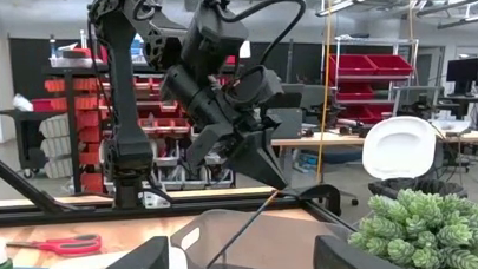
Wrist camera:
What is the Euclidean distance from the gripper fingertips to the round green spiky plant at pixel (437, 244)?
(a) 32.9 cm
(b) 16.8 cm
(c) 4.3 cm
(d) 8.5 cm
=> a
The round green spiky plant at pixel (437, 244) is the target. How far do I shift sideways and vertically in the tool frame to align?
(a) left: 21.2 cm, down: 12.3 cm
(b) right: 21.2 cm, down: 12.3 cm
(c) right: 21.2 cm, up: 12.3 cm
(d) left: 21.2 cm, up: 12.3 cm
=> b
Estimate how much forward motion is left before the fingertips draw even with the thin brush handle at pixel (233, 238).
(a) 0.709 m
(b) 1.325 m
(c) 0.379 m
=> c
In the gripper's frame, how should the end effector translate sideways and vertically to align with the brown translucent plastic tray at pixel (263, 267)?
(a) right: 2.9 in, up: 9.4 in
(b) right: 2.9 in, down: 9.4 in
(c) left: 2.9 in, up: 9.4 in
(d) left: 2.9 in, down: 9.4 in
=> b
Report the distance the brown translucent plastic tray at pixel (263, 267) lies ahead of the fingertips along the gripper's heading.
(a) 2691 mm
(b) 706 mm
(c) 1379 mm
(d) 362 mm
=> d
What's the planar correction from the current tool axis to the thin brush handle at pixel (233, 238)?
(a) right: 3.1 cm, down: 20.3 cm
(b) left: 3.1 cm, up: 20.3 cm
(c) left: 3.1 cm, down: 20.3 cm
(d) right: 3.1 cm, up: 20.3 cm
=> a
